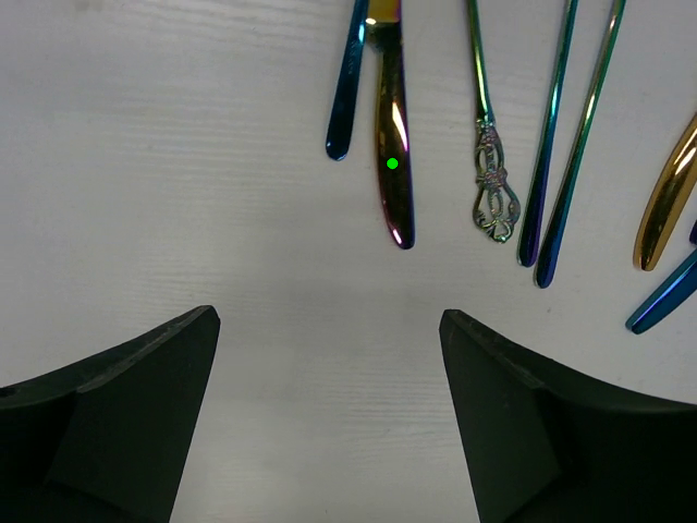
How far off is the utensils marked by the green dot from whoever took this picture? 20.7 centimeters.
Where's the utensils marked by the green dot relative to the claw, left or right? Right.
